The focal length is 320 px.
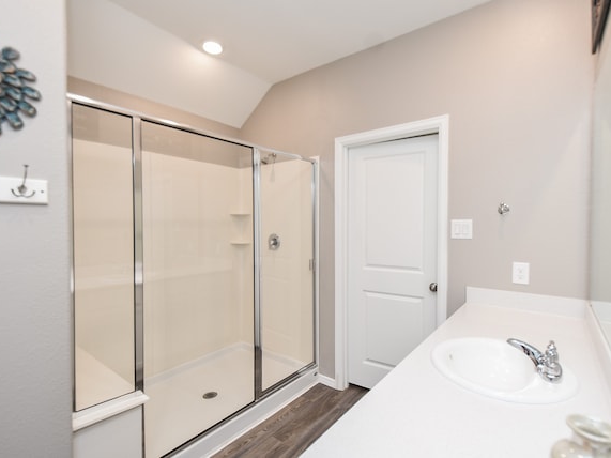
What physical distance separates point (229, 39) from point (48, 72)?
142cm

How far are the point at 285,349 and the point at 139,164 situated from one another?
1941 millimetres

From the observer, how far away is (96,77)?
88.7 inches

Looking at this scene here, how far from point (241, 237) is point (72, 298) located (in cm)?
168

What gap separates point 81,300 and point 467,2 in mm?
3109

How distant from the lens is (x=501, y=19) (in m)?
1.81

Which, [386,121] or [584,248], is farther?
[386,121]

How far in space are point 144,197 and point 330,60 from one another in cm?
184

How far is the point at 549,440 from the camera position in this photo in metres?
0.72

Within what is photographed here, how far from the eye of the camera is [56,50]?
1169mm

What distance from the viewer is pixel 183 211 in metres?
2.76

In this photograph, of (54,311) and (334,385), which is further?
(334,385)

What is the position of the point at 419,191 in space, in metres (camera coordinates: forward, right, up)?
(2.24, 0.82, 0.27)

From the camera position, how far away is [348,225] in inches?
101

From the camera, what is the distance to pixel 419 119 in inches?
83.9

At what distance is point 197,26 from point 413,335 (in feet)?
8.64

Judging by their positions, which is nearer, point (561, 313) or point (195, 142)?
point (561, 313)

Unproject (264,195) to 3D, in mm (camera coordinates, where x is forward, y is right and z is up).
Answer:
(2561, -329, 273)

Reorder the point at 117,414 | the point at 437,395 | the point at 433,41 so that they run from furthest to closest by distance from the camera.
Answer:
the point at 433,41, the point at 117,414, the point at 437,395

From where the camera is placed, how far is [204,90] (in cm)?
274

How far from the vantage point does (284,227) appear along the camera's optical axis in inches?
111

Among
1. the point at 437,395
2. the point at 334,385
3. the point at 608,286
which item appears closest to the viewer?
the point at 437,395

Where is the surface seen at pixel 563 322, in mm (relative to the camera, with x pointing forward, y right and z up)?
(1556, 1286, -467)
